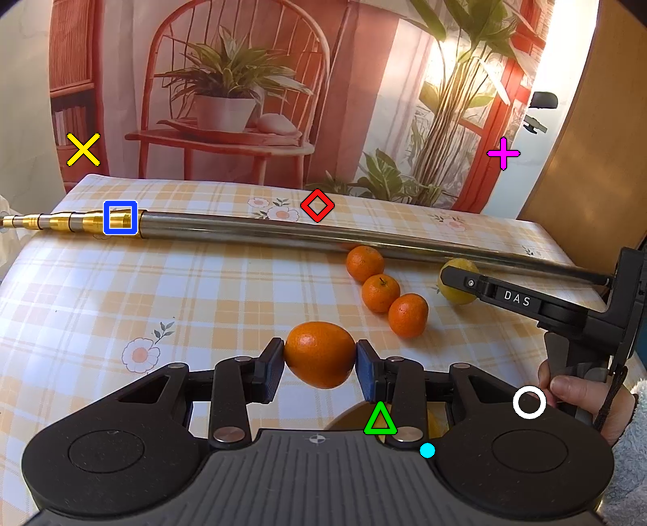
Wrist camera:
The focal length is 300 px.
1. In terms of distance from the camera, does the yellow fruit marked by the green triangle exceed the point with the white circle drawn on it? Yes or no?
yes
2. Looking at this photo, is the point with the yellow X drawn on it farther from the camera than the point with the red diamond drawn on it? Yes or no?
yes
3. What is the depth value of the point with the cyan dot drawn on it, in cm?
5.6
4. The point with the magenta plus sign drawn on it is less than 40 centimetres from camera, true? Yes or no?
no
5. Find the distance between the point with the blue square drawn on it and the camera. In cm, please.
26.1
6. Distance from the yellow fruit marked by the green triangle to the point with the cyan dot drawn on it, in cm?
12.8
